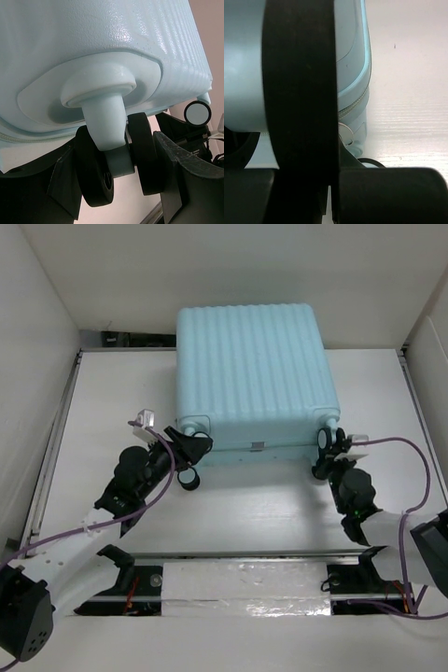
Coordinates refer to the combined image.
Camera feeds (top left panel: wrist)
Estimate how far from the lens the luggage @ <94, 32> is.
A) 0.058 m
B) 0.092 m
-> B
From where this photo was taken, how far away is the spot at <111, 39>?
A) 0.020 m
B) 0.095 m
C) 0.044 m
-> B
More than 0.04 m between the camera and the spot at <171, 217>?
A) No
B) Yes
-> B
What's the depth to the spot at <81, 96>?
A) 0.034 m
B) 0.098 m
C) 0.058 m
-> B
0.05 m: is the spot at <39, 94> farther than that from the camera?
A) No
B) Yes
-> B
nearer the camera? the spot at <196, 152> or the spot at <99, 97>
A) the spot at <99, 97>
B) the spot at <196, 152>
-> A
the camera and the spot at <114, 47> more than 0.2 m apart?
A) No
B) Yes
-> A
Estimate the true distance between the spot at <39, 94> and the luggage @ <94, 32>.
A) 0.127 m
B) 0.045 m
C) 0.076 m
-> B
